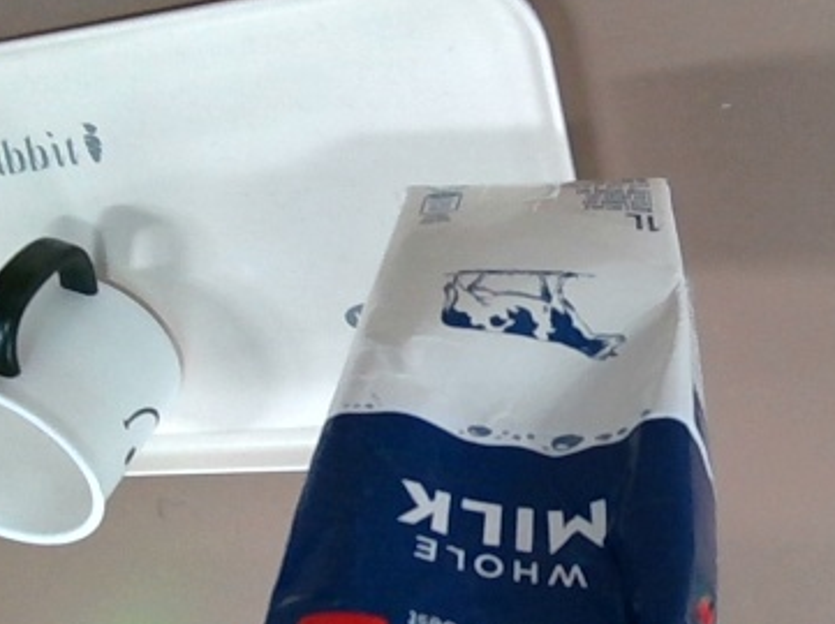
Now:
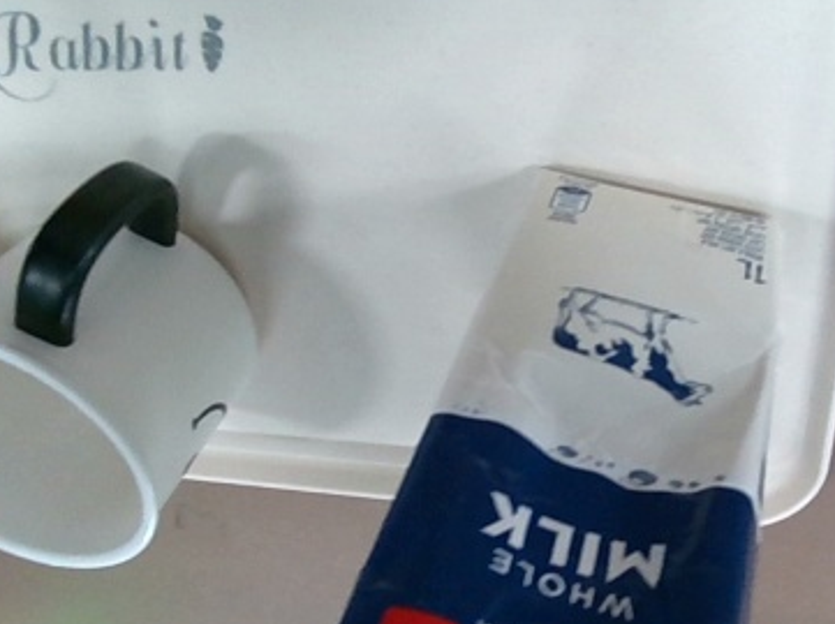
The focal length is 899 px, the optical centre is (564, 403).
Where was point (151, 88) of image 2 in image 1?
[59, 180]
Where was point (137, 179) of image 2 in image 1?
[51, 248]
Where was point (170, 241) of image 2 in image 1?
[93, 290]
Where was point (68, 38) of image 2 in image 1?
out of view
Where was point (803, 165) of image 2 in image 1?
[526, 167]
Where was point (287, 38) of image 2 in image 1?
[143, 130]
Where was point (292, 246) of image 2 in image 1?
[186, 281]
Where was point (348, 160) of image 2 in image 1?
[208, 212]
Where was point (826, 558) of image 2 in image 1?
hidden
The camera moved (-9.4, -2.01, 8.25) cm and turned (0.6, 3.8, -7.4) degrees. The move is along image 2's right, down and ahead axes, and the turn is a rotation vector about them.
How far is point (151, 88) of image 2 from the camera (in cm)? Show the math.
In image 1: (59, 180)
Lens distortion: small
With the camera's turn undone = (59, 180) rotated by (-0.6, -3.8, 7.4) degrees = (13, 112)
Disparity in x = 13 - 151 = -138 px
Pixels from centre = 13 - 564 = -551 px
Depth = (focal length * move right - pixels from centre * move ahead) / disparity = (899 * (-9.4) - (-551) * 8.25) / (-138) = (-8450.6 - (-4545.75)) / (-138) = -3904.85 / (-138) = 28.3 cm
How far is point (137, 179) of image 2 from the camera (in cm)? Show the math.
In image 1: (51, 248)
Lens distortion: small
With the camera's turn undone = (51, 248) rotated by (-0.6, -3.8, 7.4) degrees = (-5, 180)
Disparity in x = -5 - 137 = -142 px
Pixels from centre = -5 - 564 = -569 px
Depth = (focal length * move right - pixels from centre * move ahead) / disparity = (899 * (-9.4) - (-569) * 8.25) / (-142) = (-8450.6 - (-4694.25)) / (-142) = -3756.35 / (-142) = 26.5 cm
